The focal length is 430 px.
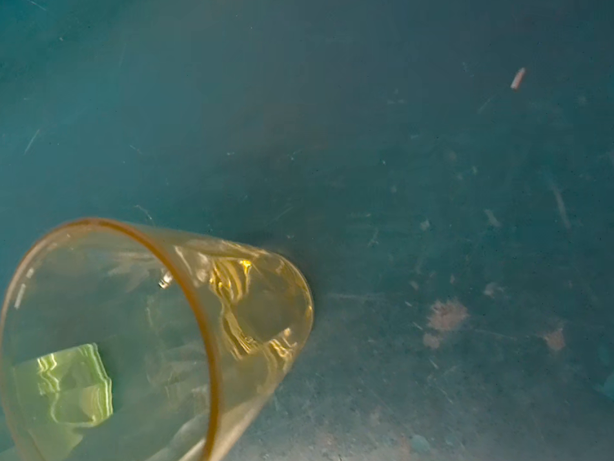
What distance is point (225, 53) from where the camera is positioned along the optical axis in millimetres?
255

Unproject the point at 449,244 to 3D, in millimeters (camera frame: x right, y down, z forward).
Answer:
(62, 7, 224)

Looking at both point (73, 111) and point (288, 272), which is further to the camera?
point (73, 111)

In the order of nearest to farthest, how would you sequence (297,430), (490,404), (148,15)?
1. (490,404)
2. (297,430)
3. (148,15)

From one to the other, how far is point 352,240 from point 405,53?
0.286 feet

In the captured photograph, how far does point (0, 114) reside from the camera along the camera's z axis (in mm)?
306

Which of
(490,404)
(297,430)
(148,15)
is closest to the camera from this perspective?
(490,404)

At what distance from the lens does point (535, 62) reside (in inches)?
8.55

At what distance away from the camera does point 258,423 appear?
0.245 m

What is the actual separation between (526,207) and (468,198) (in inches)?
0.87

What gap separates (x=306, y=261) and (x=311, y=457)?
0.099 meters

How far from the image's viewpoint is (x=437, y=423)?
0.730 ft

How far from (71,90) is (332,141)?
0.191 m

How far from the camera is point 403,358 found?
227 millimetres

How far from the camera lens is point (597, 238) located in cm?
21.0

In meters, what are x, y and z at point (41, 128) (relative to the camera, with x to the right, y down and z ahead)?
(-0.198, -0.073, 0.294)

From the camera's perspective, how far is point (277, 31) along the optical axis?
0.812 ft

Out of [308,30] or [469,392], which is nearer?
[469,392]

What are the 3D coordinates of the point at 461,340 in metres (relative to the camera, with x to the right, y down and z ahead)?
(0.067, 0.048, 0.221)

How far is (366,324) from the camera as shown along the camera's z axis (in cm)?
23.2

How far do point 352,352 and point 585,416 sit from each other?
0.093 metres

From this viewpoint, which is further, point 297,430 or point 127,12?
point 127,12
